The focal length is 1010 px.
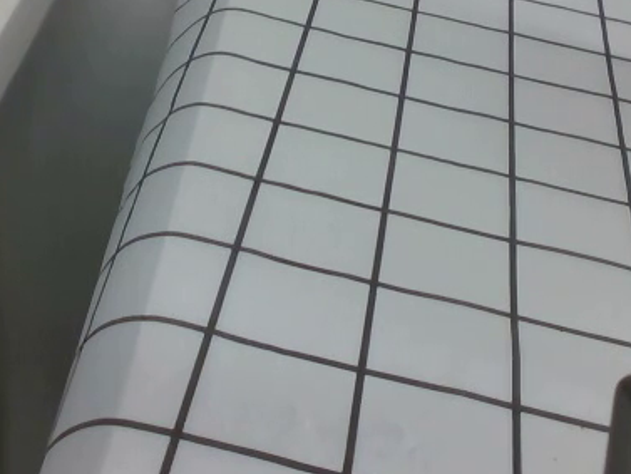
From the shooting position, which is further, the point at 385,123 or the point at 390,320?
the point at 385,123

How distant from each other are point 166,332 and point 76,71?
1.243 feet

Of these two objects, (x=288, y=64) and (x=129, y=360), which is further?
(x=288, y=64)

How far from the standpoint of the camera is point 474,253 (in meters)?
0.385

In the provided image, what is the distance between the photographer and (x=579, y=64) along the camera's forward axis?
19.80 inches

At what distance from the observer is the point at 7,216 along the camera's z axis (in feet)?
2.481

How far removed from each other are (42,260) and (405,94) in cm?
42.5

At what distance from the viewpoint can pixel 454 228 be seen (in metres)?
0.393

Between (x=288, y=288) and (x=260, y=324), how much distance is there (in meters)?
0.020

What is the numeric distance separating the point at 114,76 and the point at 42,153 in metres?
0.090

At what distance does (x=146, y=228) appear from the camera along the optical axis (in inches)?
14.42

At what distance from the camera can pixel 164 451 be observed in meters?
0.297

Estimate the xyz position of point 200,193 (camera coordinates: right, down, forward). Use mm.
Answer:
(-44, -17, 381)

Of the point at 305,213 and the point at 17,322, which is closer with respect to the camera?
the point at 305,213

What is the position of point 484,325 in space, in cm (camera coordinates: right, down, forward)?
(5.9, 3.1, 35.7)

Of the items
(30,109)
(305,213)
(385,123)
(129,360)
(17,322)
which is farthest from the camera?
(17,322)

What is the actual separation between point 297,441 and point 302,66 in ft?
0.672

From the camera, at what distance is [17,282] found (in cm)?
80.7

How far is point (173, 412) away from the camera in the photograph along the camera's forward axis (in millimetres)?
307

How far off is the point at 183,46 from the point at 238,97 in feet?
0.202

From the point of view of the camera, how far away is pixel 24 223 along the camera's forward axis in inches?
29.87

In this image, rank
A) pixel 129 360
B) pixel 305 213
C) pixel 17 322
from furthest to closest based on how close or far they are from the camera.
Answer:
1. pixel 17 322
2. pixel 305 213
3. pixel 129 360

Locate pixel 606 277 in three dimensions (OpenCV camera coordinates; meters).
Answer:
(0.110, 0.015, 0.388)
